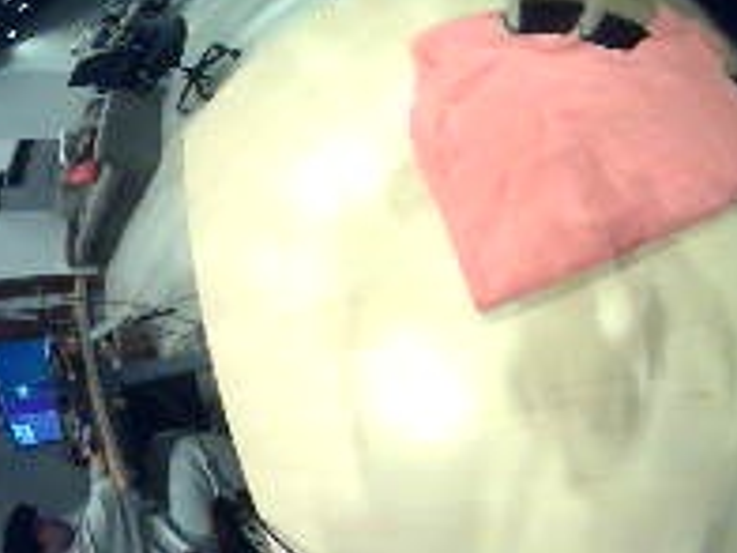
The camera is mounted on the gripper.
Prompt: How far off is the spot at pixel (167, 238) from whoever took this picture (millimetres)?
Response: Depth: 1958 mm.

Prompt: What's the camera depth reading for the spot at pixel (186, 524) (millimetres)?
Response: Estimated at 602 mm.

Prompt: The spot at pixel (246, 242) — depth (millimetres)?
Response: The depth is 318 mm.

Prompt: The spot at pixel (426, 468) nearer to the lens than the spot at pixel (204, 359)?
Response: yes

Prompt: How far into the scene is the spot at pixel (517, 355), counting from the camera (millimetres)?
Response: It's 178 mm away.

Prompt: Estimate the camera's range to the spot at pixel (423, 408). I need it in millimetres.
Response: Approximately 202 mm.

